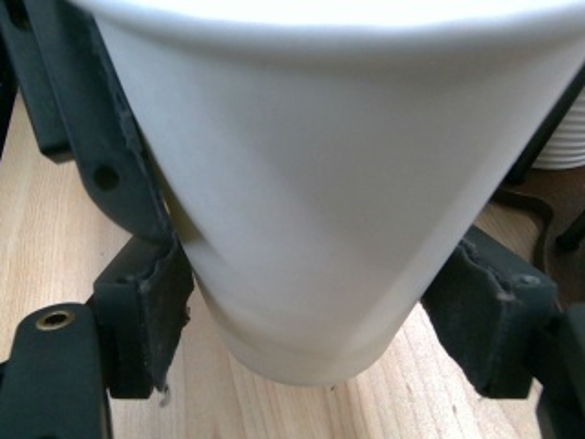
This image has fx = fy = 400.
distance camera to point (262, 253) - 2.4 inches
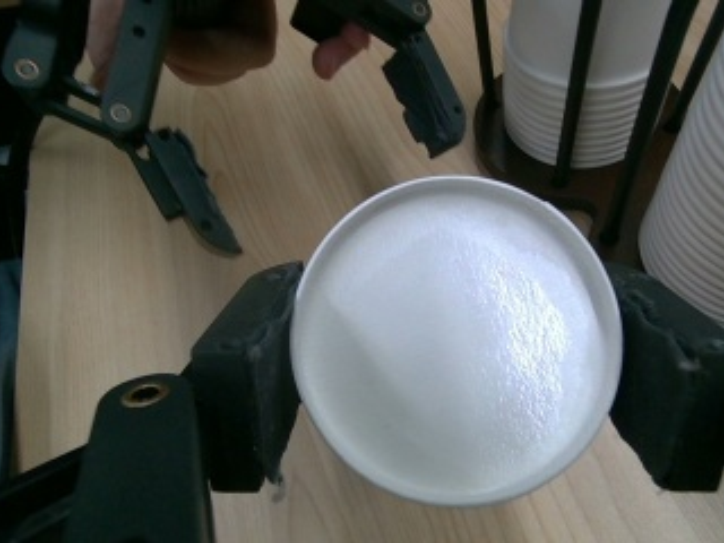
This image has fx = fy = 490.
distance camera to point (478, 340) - 3.2 inches
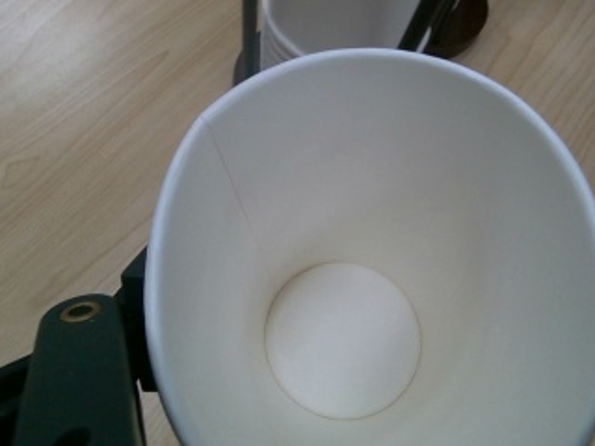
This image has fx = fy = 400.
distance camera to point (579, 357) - 2.6 inches
